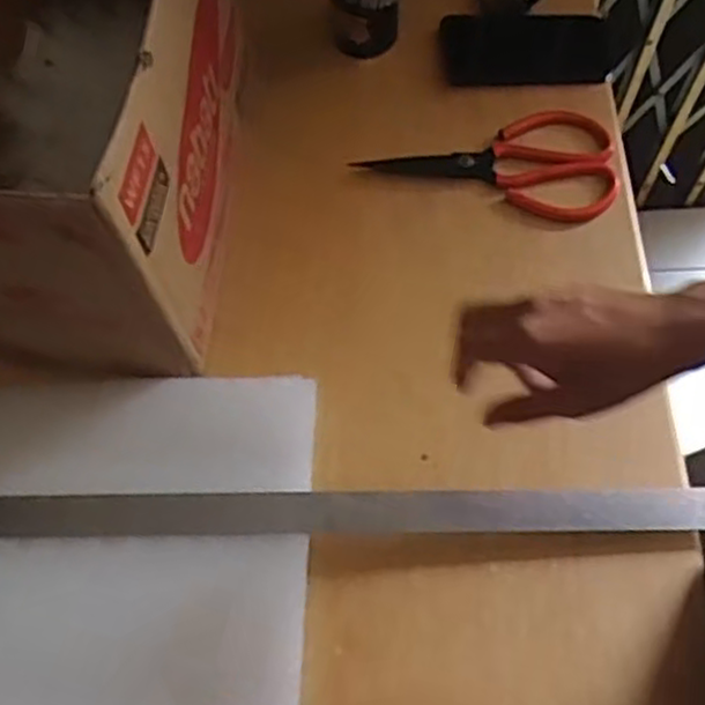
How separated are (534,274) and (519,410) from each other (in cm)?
26.2

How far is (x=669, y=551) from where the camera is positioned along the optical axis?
59.6 cm

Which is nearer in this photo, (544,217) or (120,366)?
(120,366)

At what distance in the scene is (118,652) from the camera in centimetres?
55.5

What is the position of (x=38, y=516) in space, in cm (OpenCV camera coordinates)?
(-21.1, 10.9, 59.1)

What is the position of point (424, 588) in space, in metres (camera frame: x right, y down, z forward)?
(0.052, 0.163, 0.595)

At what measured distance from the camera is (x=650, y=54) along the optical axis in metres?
1.21

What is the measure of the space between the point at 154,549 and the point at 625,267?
0.44 metres

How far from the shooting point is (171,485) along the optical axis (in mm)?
601

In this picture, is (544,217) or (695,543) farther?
(544,217)

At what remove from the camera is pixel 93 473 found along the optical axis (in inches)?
23.65

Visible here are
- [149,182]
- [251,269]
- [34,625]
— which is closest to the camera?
[149,182]

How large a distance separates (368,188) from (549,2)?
28.0cm

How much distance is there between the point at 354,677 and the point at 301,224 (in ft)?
1.17

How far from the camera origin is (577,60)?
3.958ft

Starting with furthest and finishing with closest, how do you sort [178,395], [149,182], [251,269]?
[251,269]
[178,395]
[149,182]

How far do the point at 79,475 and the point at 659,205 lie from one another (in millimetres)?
1305

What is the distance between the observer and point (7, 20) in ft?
2.02

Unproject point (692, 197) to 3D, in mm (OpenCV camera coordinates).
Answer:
(659, -302, 1570)

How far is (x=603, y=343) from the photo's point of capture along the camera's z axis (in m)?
0.44

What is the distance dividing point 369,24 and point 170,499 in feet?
1.44

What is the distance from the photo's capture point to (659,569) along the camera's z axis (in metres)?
0.59

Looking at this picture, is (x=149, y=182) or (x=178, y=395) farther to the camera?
(x=178, y=395)
